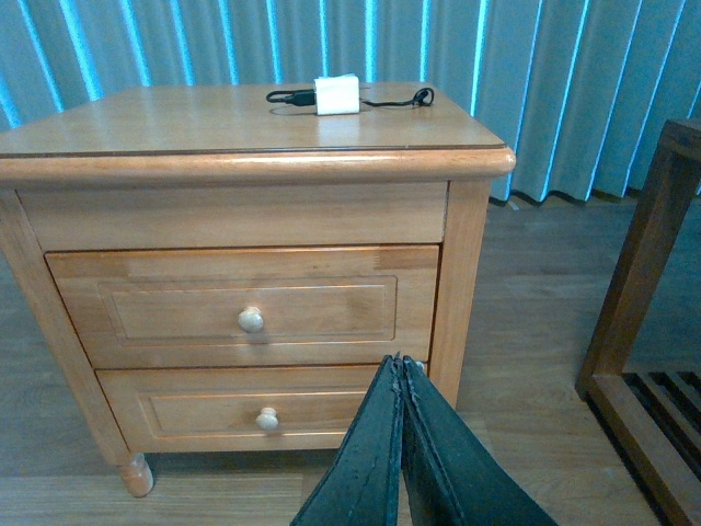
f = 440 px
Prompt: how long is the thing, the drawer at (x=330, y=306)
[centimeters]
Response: About 36.8 centimeters

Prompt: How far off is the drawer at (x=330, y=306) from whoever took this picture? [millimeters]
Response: About 437 millimeters

